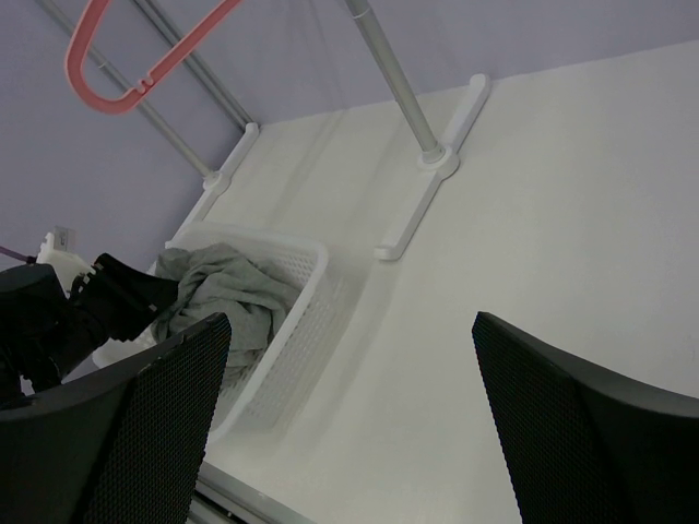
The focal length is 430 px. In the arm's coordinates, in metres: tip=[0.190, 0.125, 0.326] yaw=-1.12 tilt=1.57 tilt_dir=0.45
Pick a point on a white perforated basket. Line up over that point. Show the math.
White perforated basket: at (285, 373)
Where the gripper would land: (529, 499)
Gap right in the picture ≈ -0.230 m
Gap up in the picture ≈ 0.146 m
Picture right, in the arm's axes = (cos(yaw), sin(yaw)) = (cos(-1.12), sin(-1.12)) = (0.436, -0.900)
Picture up, in the arm's axes = (-sin(yaw), cos(yaw)) = (0.900, 0.436)
Move = gap right * picture right + gap up * picture up = -0.230 * (0.436, -0.900) + 0.146 * (0.900, 0.436) = (0.031, 0.271) m
New position = tip + move = (0.190, 0.125) + (0.031, 0.271) = (0.221, 0.396) m
Length of the move = sqrt(0.031^2 + 0.271^2) = 0.273 m
Lined up to begin with (within 0.02 m)? 0.273 >= 0.02, so no
